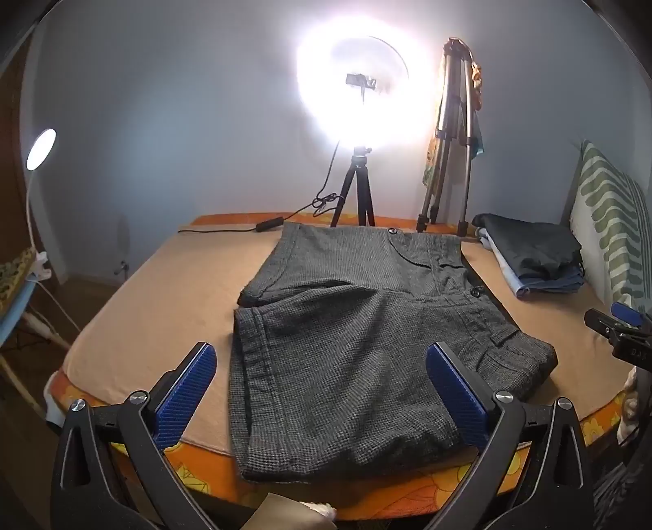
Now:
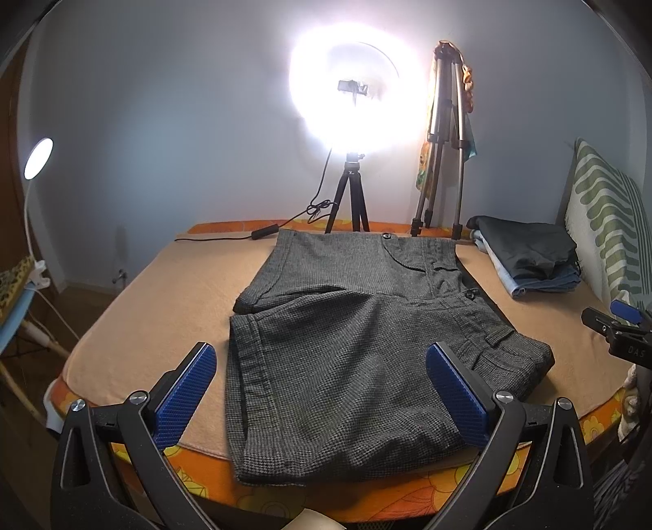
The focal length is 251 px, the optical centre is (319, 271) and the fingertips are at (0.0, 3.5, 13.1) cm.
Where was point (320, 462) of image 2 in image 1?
[325, 460]
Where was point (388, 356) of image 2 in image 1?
[394, 352]
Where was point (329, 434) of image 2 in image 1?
[334, 431]
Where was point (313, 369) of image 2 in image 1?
[318, 365]
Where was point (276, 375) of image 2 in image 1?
[280, 370]
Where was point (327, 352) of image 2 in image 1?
[333, 348]
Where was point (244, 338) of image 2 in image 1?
[248, 332]
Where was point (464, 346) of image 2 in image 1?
[469, 344]
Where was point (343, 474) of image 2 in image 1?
[348, 471]
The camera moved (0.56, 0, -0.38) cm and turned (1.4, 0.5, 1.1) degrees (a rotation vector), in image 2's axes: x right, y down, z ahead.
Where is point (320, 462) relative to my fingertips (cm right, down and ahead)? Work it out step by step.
Match in image 1: (325, 460)
Lens distortion: too large to triangulate
Depth ≈ 14.8 cm
Right of the camera ≈ 0.1 cm
Down from the camera ≈ 14.3 cm
Offset = (right, down, depth) − fingertips = (0.1, 14.3, 14.8) − (0.0, 3.5, 13.1) = (0.1, 10.8, 1.7) cm
Between the fingers? no
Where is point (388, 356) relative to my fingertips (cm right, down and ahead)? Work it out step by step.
Match in image 1: (394, 352)
Lens distortion: small
With the camera's turn undone = (394, 352) rotated by (-1.4, -0.5, -1.1) degrees = (394, 357)
Disparity in x = 394 − 388 = 6 px, too small to triangulate
Depth ≈ 27.1 cm
Right of the camera ≈ 8.0 cm
Down from the camera ≈ 9.8 cm
Offset = (right, down, depth) − fingertips = (8.0, 9.8, 27.1) − (0.0, 3.5, 13.1) = (8.0, 6.3, 14.0) cm
Between the fingers? no
